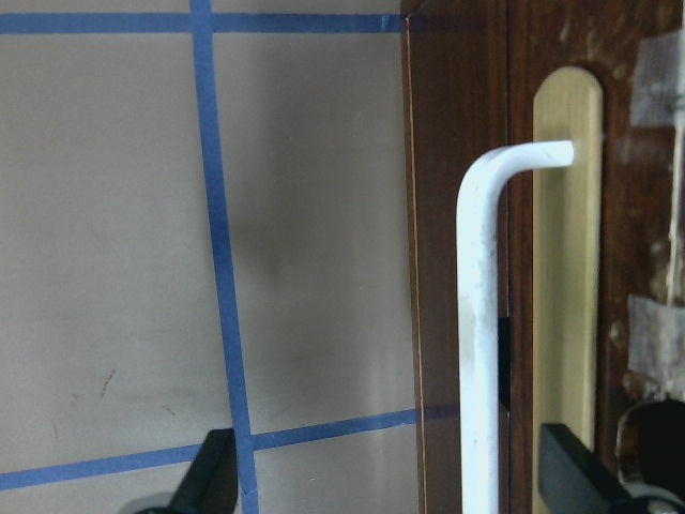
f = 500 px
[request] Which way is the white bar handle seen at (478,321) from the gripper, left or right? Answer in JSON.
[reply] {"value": "right"}
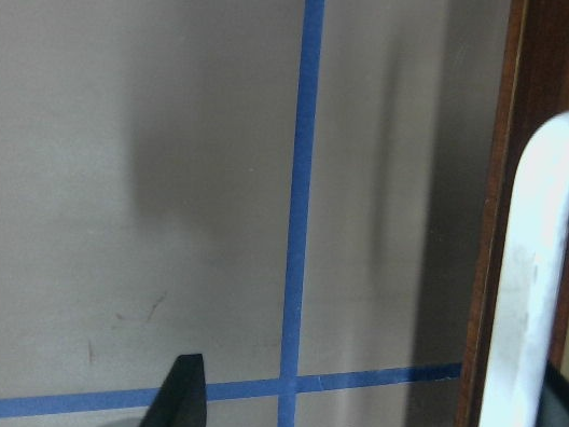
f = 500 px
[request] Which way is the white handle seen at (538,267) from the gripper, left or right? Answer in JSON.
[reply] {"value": "right"}
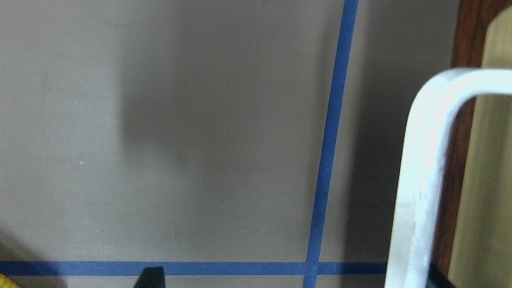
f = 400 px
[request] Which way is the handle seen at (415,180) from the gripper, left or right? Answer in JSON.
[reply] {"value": "right"}
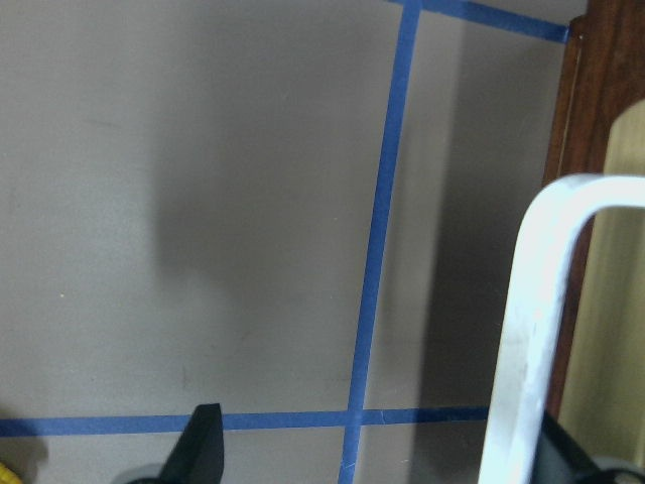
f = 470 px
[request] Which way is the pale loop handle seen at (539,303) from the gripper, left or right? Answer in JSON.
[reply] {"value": "right"}
